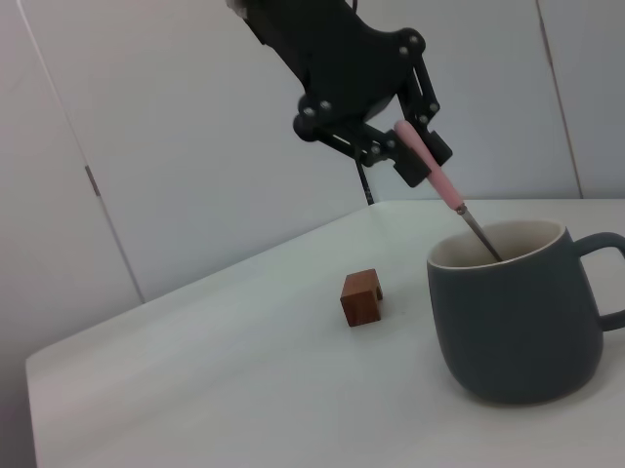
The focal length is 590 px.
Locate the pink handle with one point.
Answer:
(435,174)

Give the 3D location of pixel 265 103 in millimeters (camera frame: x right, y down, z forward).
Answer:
(-85, -206, 928)

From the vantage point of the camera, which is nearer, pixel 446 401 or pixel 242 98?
pixel 446 401

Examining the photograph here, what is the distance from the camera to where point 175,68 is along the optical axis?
86.9 centimetres

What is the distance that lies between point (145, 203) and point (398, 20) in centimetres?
44.2

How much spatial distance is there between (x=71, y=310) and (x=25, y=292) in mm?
64

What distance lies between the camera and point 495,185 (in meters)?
0.788

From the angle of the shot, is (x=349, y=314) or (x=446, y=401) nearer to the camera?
(x=446, y=401)

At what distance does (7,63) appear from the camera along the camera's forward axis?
2.566 feet

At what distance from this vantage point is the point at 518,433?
0.317m

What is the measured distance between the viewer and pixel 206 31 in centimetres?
88.1

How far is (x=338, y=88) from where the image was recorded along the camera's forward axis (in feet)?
1.149

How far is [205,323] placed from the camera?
26.49 inches

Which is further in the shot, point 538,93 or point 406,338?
point 538,93

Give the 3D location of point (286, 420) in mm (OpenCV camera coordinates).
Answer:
(-22, 127, 404)

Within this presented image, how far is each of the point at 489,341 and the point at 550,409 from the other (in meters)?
0.048

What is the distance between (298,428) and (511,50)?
19.91 inches

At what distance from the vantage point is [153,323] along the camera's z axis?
74.5cm
